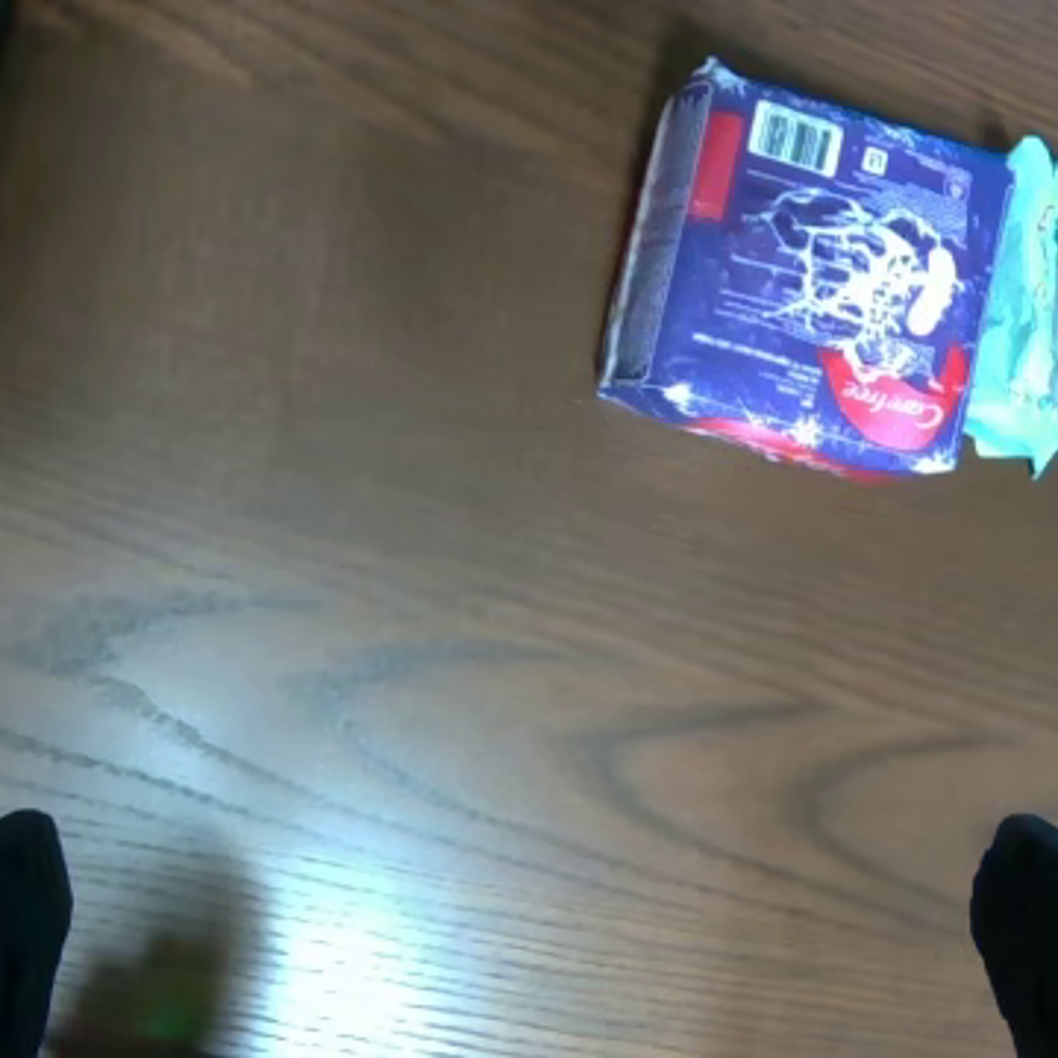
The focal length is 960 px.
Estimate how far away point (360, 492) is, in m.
0.367
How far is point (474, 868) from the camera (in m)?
0.385
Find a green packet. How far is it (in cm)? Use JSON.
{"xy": [1044, 351], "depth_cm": 36.5}
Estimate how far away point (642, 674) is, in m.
0.392
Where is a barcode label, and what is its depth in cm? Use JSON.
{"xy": [794, 136], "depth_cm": 32.7}
